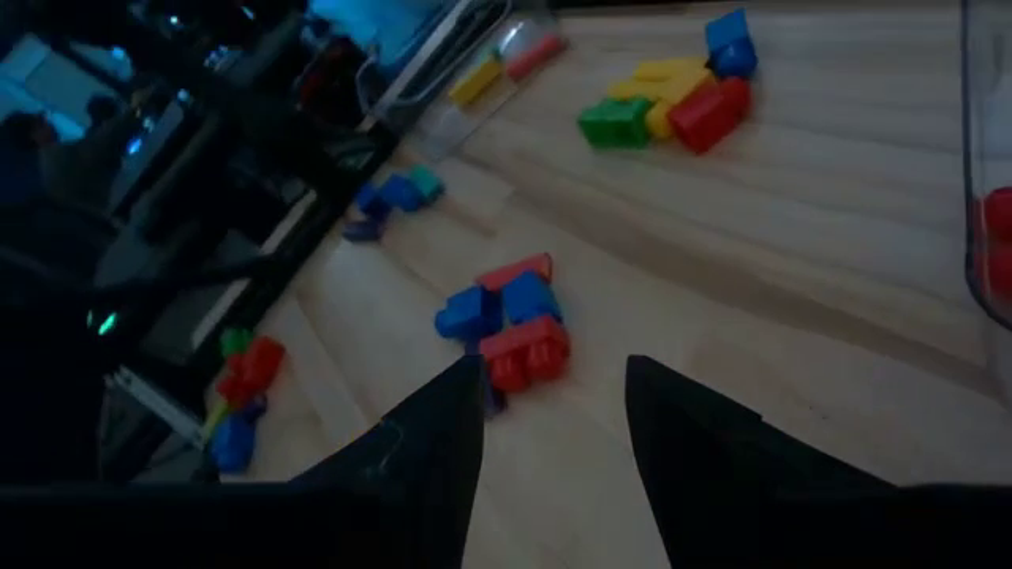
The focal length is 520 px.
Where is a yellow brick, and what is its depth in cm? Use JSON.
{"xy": [483, 76], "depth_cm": 68.0}
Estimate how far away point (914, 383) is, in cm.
25.8
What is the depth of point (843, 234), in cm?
31.6
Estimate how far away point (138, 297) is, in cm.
65.4
